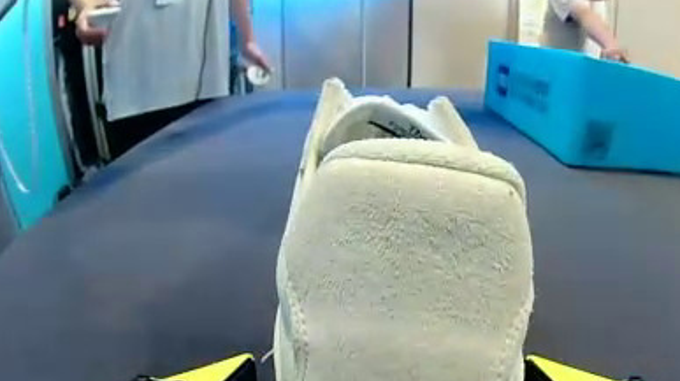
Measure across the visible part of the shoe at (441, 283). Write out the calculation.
Real size ≈ 4.7 cm
Opposite edges: (278, 273), (531, 289)
Size in the image = √((531 - 278)² + (289 - 273)²) = 254 px
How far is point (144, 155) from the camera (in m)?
0.456
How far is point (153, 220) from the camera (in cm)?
28.6
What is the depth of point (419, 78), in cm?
192.6
